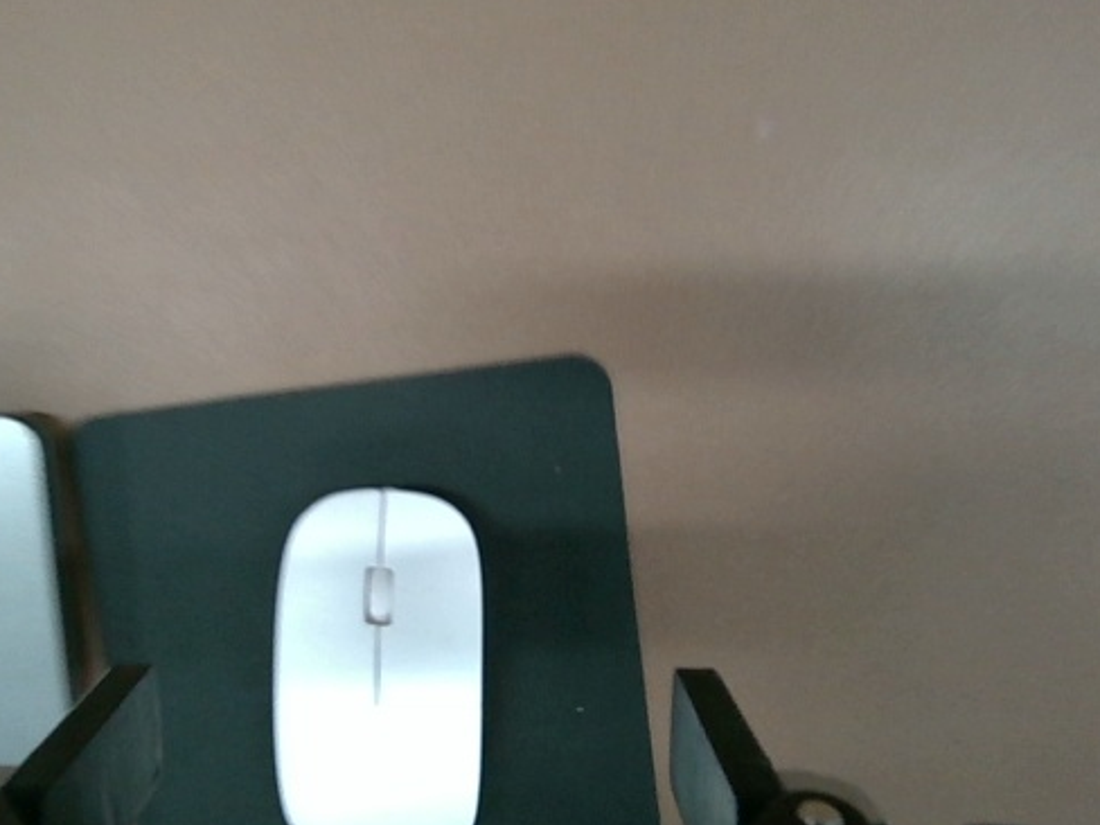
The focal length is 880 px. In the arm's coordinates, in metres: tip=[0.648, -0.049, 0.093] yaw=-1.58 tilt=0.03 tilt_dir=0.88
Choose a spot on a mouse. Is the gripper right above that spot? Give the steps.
Mouse: at (379, 580)
Going straight down, the gripper lands at: (441, 586)
Error right in the picture ≈ -0.017 m
Error up in the picture ≈ 0.003 m
Picture right, in the arm's axes = (cos(yaw), sin(yaw)) = (cos(-1.58), sin(-1.58)) = (-0.009, -1.000)
Picture up, in the arm's axes = (-sin(yaw), cos(yaw)) = (1.000, -0.009)
Move = error right × picture right + error up × picture up = -0.017 × (-0.009, -1.000) + 0.003 × (1.000, -0.009) = (0.003, 0.017) m
Goal = tip + move = (0.648, -0.049) + (0.003, 0.017) = (0.651, -0.032) m
Length of the move = √(0.003² + 0.017²) = 0.017 m
Lined up (within 0.02 m)? 0.017 < 0.02, so yes
